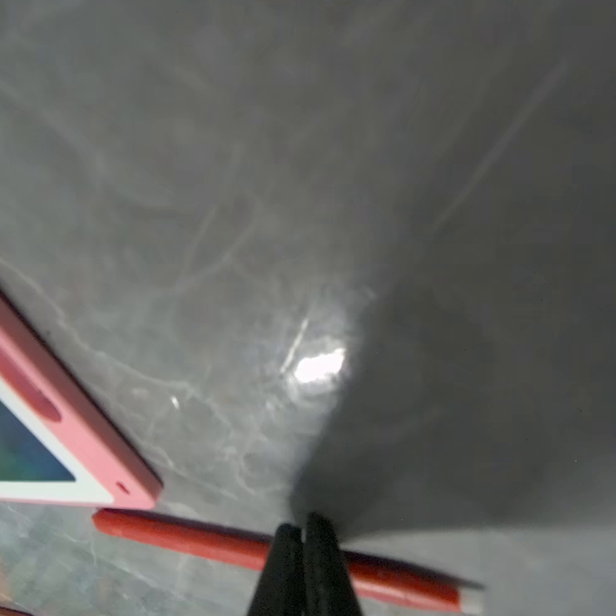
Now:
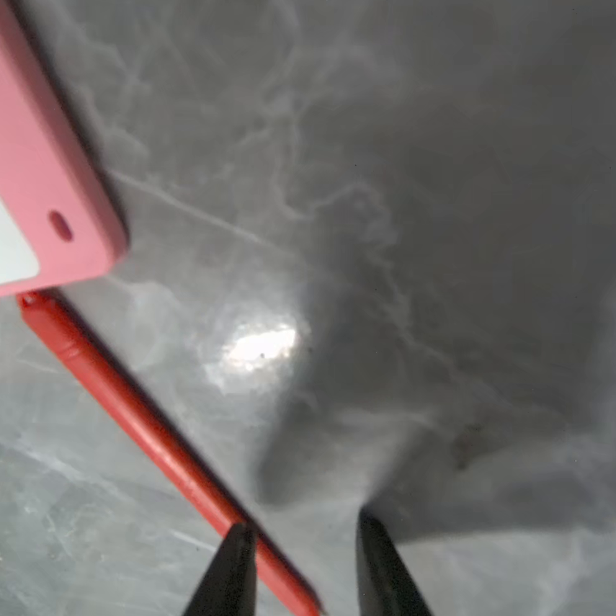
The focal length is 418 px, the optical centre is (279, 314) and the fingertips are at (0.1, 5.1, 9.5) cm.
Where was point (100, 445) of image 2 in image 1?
[166, 571]
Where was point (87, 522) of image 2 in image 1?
[166, 610]
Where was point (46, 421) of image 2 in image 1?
[130, 554]
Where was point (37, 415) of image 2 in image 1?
[124, 550]
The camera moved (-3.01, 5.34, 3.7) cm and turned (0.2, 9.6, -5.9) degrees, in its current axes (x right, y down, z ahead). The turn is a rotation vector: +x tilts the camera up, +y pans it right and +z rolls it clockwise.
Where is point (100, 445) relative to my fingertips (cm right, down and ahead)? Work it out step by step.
In image 1: (166, 571)
Lens distortion: small, but non-square pixels can throw off triangulation
Depth ≈ 11.4 cm
Right of the camera ≈ -4.9 cm
Down from the camera ≈ 3.4 cm
From the fingertips = (right, down, depth) − fingertips = (-4.9, 3.4, 11.4) − (0.1, 5.1, 9.5) = (-5.0, -1.7, 1.9) cm
If I closed now, would that point be between the fingertips? no
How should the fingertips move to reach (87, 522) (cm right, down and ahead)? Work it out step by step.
In image 1: (166, 610)
Lens distortion: small, but non-square pixels can throw off triangulation
Depth ≈ 14.2 cm
Right of the camera ≈ -6.5 cm
Down from the camera ≈ 6.6 cm
From the fingertips = (right, down, depth) − fingertips = (-6.5, 6.6, 14.2) − (0.1, 5.1, 9.5) = (-6.6, 1.5, 4.7) cm
If I closed now, would that point be between the fingertips? no
